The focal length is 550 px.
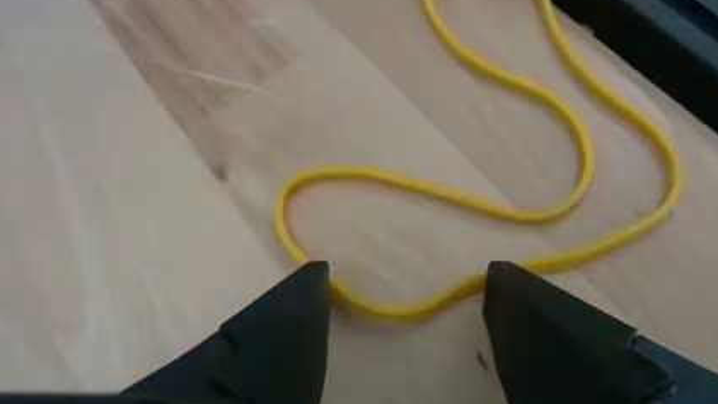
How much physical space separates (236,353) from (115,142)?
0.228 ft

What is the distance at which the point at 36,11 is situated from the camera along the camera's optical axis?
132 mm

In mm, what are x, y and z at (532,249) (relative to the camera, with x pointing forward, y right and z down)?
(102, 32, 9)

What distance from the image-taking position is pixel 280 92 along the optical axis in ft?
0.388

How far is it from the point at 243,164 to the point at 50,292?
0.045 m

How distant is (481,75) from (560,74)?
0.016 m

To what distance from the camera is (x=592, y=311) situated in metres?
0.083

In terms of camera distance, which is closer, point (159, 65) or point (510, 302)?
point (510, 302)

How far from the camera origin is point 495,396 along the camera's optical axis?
9.4cm

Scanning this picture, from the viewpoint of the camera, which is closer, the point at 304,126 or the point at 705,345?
the point at 705,345

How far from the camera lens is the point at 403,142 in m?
0.112

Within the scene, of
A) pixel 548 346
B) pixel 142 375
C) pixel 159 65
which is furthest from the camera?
pixel 159 65

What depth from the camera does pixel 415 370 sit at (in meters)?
0.096

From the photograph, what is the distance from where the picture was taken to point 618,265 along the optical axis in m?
0.100

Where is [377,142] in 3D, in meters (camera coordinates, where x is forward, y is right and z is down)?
(0.112, 0.004, -0.012)

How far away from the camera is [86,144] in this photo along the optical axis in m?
0.118

